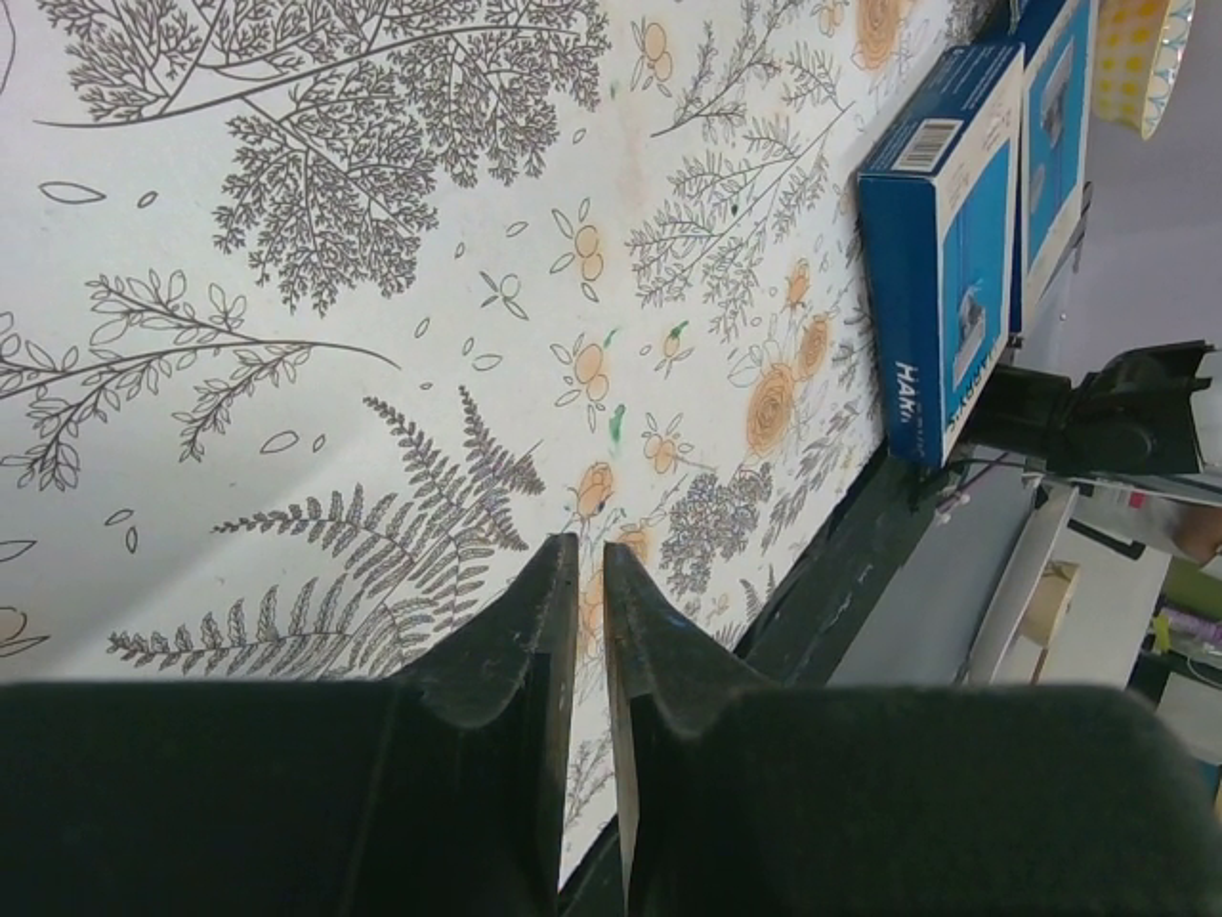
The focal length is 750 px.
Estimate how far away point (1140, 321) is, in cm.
73.5
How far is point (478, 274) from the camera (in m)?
0.190
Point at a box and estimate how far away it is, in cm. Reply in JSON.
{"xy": [936, 182], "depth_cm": 30.9}
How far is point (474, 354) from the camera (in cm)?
19.7
